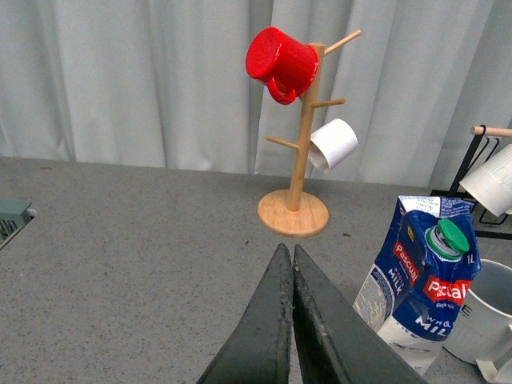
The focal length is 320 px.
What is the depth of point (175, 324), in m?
0.388
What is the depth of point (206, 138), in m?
0.668
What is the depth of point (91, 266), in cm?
45.8
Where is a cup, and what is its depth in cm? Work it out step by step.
Position in the image: (280, 62)
Edges: (248, 50), (311, 83)
Size in the image = sqrt((311 - 248)**2 + (83 - 50)**2) = 71 px
Real size ~ 9.3 cm
Depth = focal length * real size / size in the image = 320 * 9.3 / 71 = 41.9 cm
